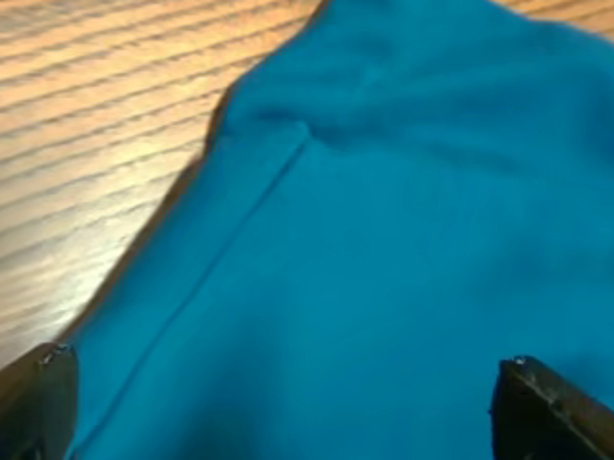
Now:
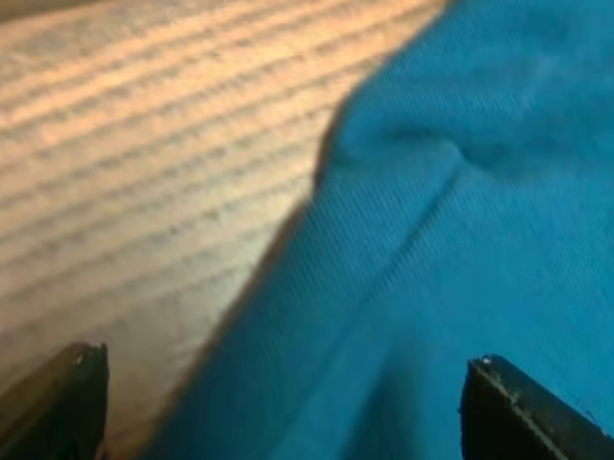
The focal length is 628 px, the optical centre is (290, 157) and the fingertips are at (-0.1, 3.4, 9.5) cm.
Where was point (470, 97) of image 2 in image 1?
[318, 92]
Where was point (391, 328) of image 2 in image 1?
[255, 249]
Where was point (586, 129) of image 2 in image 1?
[394, 119]
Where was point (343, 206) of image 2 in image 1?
[225, 163]
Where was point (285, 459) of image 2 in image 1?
[179, 331]
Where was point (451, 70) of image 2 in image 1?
[306, 72]
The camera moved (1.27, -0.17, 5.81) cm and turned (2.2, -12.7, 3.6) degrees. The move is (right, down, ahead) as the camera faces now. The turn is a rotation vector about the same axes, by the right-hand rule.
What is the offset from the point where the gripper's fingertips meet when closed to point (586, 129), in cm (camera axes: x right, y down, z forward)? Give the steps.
In image 1: (394, 119)
Lens distortion: small
With the camera's turn undone = (394, 119) rotated by (-2.2, 12.7, -3.6) degrees = (543, 130)
Parallax in x = 543 − 586 = -43 px
Pixels from centre = 543 − 290 = 253 px
Depth = (focal length × move right − pixels from centre × move ahead) / parallax = (628 × 1.27 − 253 × 5.81) / (-43) = (797.56 − 1469.93) / (-43) = -672.37 / (-43) = 15.6 cm
Right of the camera = (x − centre x) × depth / focal length = (586 − 290) × 15.6 / 628 = 7.4 cm
Down from the camera = (y − centre y) × depth / focal length = (129 − 157) × 15.6 / 628 = -0.7 cm
Offset = (right, down, depth) − fingertips = (7.4, -0.7, 15.6) − (-0.1, 3.4, 9.5) = (7.5, -4.1, 6.1) cm
Between the fingers? no
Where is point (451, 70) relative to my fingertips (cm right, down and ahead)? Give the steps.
In image 1: (306, 72)
Lens distortion: small
With the camera's turn undone = (306, 72) rotated by (-2.2, 12.7, -3.6) degrees = (443, 89)
Parallax in y = 89 − 70 = 19 px
Pixels from centre = 89 − 157 = -68 px
Depth = (focal length × move down − pixels from centre × move ahead) / parallax = (628 × (-0.17) − (-68) × 5.81) / 19 = (-106.76 − (-395.08)) / 19 = 288.32 / 19 = 15.2 cm
Right of the camera = (x − centre x) × depth / focal length = (451 − 290) × 15.2 / 628 = 3.9 cm
Down from the camera = (y − centre y) × depth / focal length = (70 − 157) × 15.2 / 628 = -2.1 cm
Offset = (right, down, depth) − fingertips = (3.9, -2.1, 15.2) − (-0.1, 3.4, 9.5) = (4.0, -5.5, 5.7) cm
Between the fingers? no
